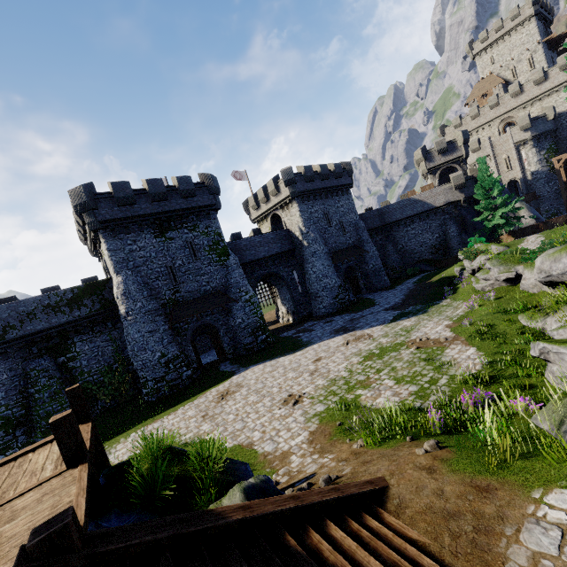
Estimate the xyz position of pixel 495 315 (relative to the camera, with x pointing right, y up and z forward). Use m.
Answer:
(11.20, -1.71, 14.96)

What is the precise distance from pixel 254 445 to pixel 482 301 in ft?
51.1

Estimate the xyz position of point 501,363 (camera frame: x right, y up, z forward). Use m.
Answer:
(8.71, -3.20, 11.30)

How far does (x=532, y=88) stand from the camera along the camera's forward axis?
1775 inches

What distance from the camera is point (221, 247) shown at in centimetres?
2706

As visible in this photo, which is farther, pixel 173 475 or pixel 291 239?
pixel 291 239

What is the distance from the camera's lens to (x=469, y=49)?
58.5 m

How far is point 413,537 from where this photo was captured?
4289 mm

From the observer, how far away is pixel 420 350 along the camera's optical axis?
1480cm

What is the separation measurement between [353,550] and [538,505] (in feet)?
9.45

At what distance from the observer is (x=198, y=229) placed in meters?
26.0

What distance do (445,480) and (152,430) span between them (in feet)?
50.5

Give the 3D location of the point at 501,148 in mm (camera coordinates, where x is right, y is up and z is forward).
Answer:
(36494, 22577, 47375)

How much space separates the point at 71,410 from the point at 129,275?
61.9 ft

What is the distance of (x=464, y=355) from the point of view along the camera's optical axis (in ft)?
42.1

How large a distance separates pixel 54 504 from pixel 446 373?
42.1 ft

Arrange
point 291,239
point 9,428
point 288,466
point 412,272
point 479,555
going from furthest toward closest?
point 412,272 → point 291,239 → point 9,428 → point 288,466 → point 479,555

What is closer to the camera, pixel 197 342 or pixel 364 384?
pixel 364 384

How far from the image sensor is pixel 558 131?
1753 inches

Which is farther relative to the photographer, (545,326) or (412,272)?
(412,272)

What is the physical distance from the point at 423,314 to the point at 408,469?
634 inches

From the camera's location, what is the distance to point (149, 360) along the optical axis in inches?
854

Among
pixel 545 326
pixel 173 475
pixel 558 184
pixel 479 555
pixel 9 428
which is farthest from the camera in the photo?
pixel 558 184
